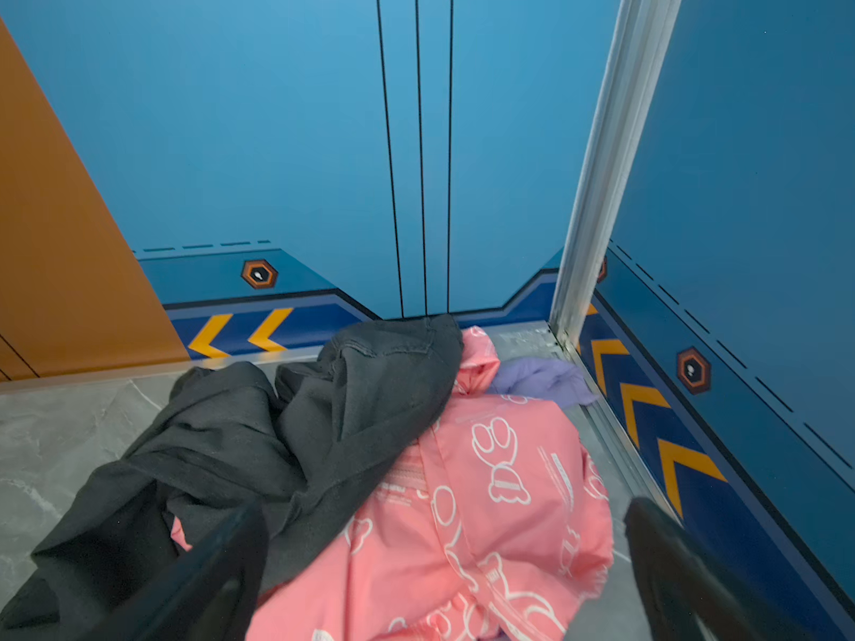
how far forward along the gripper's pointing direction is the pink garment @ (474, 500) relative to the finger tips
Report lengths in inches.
About 4.5 in.

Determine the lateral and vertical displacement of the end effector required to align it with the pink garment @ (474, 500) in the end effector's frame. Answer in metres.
Right 0.022 m, then down 0.147 m.

